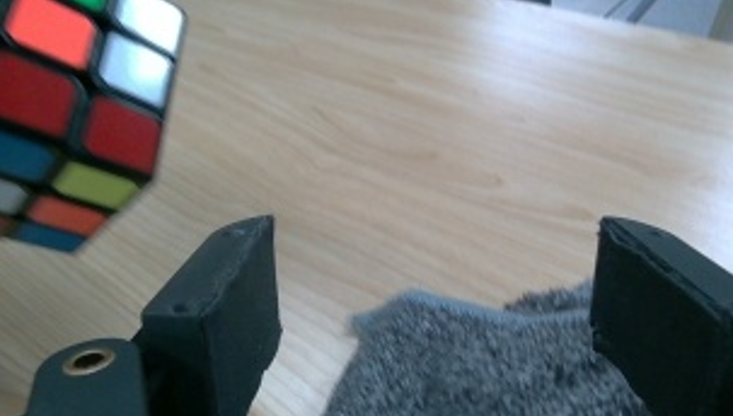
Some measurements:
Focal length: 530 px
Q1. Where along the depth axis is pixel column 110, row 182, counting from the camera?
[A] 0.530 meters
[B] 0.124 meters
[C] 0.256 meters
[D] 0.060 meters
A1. B

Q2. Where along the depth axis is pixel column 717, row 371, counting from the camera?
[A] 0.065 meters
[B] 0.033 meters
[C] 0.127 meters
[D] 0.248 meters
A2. A

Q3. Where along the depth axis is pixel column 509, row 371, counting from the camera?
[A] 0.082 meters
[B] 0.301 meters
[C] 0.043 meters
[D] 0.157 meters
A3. D

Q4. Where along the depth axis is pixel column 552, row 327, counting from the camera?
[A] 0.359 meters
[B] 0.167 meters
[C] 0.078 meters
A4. B

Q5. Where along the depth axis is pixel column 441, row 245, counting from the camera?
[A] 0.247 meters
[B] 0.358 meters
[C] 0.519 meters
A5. A

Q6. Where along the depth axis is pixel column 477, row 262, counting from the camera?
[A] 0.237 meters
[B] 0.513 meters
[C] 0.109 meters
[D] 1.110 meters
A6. A

